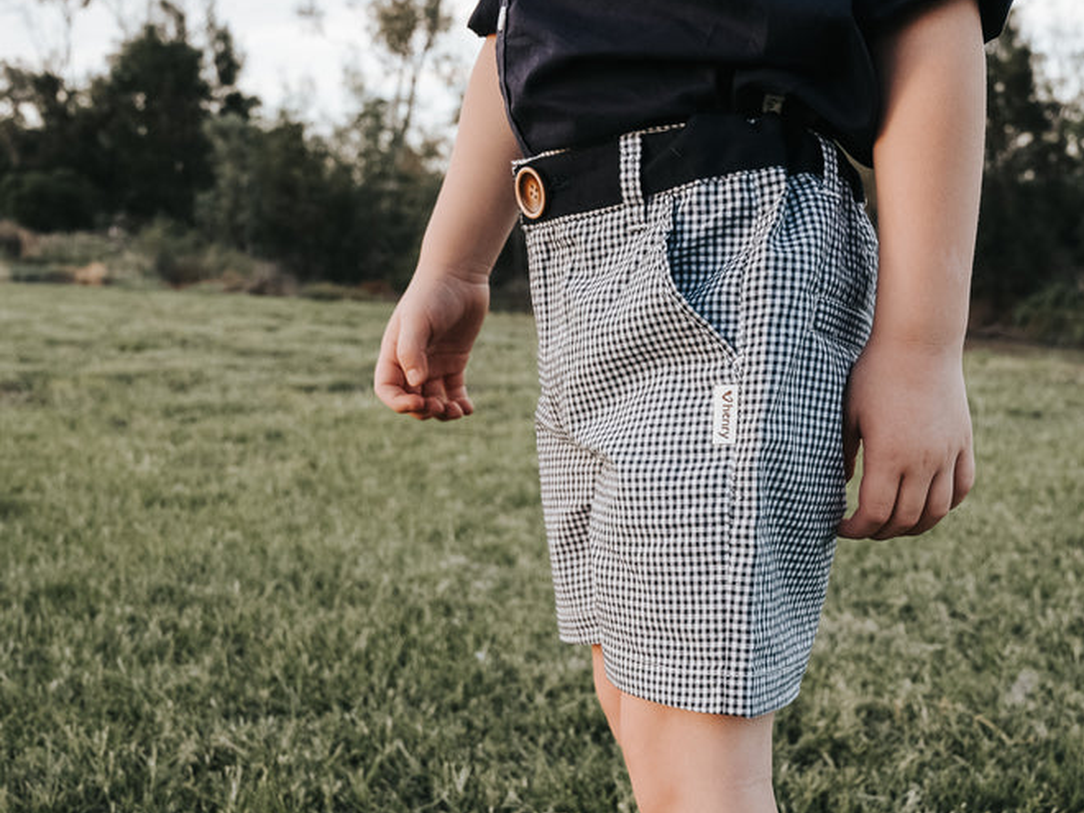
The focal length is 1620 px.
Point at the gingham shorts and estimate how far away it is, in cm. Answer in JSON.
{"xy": [698, 422], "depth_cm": 76.7}
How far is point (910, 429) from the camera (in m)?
0.779
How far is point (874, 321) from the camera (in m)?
0.805
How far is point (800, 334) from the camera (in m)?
0.768
